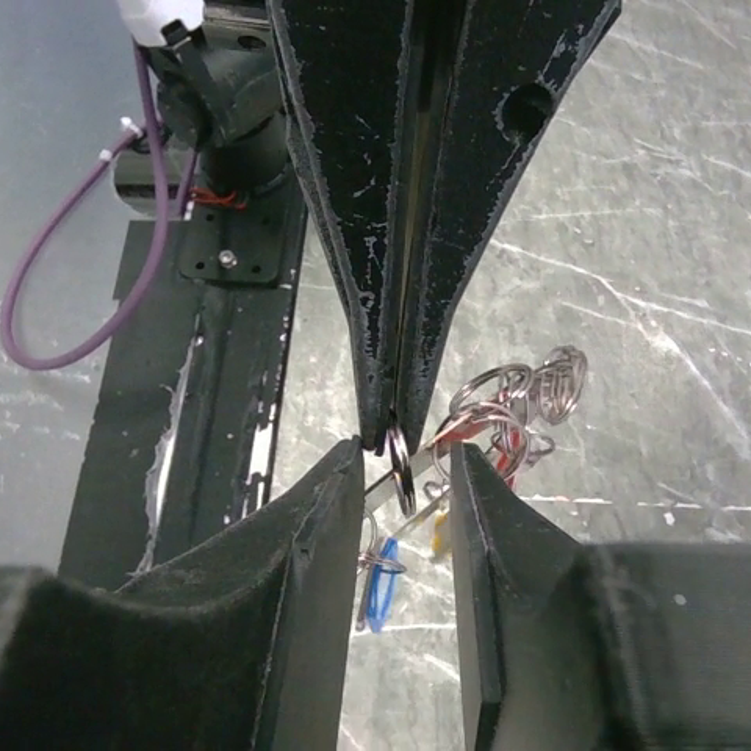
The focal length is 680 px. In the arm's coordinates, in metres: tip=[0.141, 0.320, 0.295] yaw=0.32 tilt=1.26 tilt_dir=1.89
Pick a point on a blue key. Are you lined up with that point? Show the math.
Blue key: at (382, 579)
Spot straight below the gripper: (408, 457)
Offset right in the picture ~ -0.021 m
Offset up in the picture ~ 0.002 m
Picture right, in the arm's axes = (cos(yaw), sin(yaw)) = (cos(0.32), sin(0.32)) = (0.949, 0.315)
Picture up, in the arm's axes = (-sin(yaw), cos(yaw)) = (-0.315, 0.949)
Move = offset right * picture right + offset up * picture up = -0.021 * (0.949, 0.315) + 0.002 * (-0.315, 0.949) = (-0.021, -0.005) m
Goal = tip + move = (0.141, 0.320) + (-0.021, -0.005) = (0.120, 0.315) m
Length of the move = sqrt((-0.021)**2 + (-0.005)**2) = 0.022 m
Lined up (within 0.02 m)? 0.022 >= 0.02, so no
